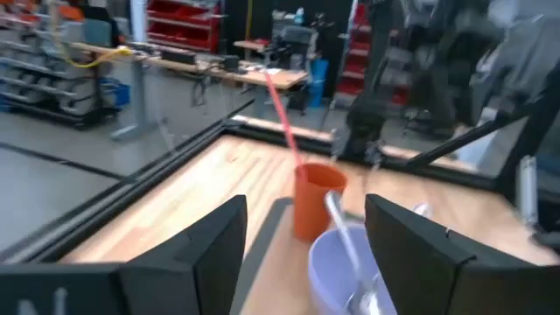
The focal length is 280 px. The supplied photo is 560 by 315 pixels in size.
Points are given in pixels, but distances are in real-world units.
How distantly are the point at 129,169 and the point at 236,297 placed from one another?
2.083m

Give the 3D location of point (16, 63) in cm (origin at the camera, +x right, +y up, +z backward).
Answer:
(-226.4, 82.2, -239.0)

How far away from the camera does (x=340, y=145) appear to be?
2.433ft

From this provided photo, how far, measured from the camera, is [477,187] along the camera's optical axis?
2.296 feet

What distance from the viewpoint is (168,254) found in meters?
0.062

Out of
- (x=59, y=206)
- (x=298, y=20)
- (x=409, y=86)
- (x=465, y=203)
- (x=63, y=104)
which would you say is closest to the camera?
(x=409, y=86)

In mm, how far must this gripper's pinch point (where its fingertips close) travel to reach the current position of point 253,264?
311

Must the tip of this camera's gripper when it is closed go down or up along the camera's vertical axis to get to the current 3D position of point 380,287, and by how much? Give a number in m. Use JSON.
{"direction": "down", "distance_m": 0.140}

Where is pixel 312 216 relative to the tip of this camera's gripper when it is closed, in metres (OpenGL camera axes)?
(0.034, -0.063, -0.306)

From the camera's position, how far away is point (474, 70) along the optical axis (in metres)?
0.351

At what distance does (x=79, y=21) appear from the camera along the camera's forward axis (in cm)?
217.9

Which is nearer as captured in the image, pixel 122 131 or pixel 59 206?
pixel 59 206

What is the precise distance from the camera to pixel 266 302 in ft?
1.113

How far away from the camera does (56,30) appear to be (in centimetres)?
217.9

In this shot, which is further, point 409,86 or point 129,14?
point 129,14

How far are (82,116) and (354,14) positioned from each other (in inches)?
131.38

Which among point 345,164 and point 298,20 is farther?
point 298,20

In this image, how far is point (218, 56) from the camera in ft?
7.080

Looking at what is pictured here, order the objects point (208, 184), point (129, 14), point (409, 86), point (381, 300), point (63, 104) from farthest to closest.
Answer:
1. point (129, 14)
2. point (63, 104)
3. point (208, 184)
4. point (409, 86)
5. point (381, 300)

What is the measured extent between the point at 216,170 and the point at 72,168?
77.71 inches

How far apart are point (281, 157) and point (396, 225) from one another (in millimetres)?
631

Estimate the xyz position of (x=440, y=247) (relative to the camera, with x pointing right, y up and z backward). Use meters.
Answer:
(0.037, -0.020, -0.065)

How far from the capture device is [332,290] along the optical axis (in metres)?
0.341

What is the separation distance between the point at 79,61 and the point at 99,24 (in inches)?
15.72

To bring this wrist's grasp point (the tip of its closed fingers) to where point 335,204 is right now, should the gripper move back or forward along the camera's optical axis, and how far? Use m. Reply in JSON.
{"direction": "forward", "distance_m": 0.270}

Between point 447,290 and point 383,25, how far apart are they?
701 millimetres

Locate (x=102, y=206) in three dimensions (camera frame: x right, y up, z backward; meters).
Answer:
(-0.271, -0.070, -0.423)
